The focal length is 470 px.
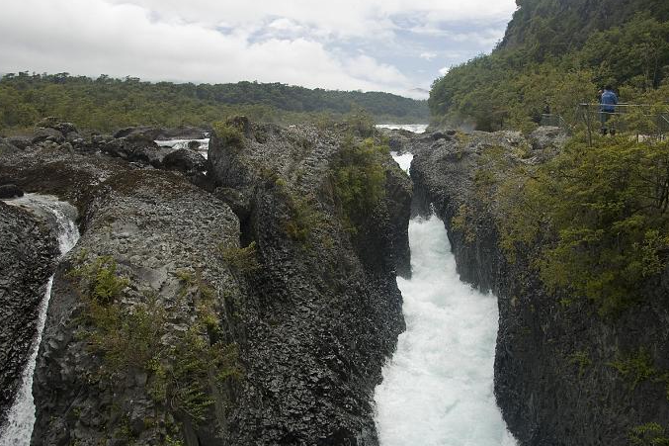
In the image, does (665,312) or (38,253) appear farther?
(38,253)

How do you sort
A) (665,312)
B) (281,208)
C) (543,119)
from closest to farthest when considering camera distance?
1. (665,312)
2. (281,208)
3. (543,119)

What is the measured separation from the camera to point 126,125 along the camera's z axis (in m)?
58.6

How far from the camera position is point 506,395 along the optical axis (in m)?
16.0

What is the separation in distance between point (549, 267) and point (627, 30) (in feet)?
141

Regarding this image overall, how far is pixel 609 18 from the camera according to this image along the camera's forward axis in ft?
191

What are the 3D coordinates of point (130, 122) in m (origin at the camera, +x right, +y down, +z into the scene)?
(-25.70, -12.74, 59.85)

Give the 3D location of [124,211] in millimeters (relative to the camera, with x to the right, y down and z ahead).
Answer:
(-6550, -367, 14730)

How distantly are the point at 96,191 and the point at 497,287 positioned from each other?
16.9 m

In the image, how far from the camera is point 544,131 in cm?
3108

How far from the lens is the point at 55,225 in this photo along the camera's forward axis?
1524 cm

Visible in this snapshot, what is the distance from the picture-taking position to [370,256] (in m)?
22.9

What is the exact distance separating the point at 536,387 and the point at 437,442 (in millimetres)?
3636

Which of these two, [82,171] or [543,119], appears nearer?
[82,171]

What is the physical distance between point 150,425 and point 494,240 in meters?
17.5

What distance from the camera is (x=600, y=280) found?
421 inches

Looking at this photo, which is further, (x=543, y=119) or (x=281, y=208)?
(x=543, y=119)

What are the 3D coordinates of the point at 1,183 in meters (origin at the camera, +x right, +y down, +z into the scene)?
(-13.33, -1.58, 19.11)

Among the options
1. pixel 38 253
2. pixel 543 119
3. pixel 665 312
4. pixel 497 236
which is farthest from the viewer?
pixel 543 119

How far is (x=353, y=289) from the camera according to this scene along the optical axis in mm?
18385

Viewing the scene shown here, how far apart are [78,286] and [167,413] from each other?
13.2ft

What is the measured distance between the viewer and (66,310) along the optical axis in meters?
10.7

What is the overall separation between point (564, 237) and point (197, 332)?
909 centimetres
